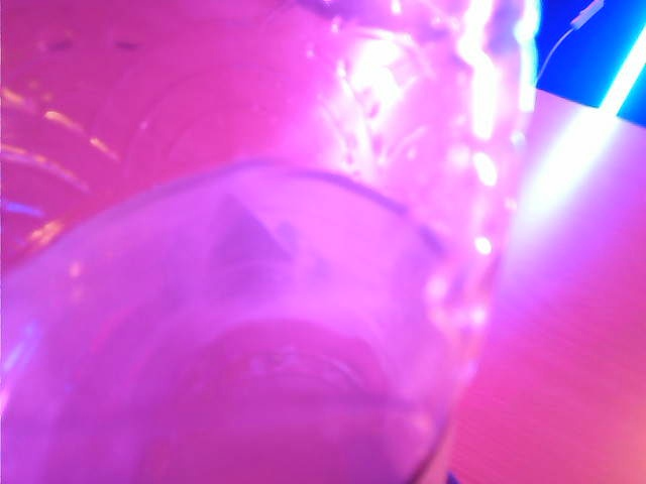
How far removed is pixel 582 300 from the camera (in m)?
0.290

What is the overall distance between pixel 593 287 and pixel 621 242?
81mm

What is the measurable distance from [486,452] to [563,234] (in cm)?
20.8

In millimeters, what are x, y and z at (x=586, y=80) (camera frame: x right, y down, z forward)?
(488, -304, 871)

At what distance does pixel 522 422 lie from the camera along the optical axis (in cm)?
21.1

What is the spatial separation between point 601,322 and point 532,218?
0.100 metres

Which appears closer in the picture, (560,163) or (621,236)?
(621,236)

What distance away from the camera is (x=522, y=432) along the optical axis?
0.207 meters

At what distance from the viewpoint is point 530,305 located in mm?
275

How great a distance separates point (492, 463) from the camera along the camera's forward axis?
0.631 feet

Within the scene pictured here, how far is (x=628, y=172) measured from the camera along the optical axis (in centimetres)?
46.5

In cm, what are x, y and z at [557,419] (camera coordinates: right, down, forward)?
(10.8, 8.4, 21.7)

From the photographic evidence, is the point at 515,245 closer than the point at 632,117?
Yes

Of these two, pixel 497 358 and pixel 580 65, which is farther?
pixel 580 65

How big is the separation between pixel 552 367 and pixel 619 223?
201 mm

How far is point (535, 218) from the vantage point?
353 mm

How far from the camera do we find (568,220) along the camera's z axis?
0.363 metres
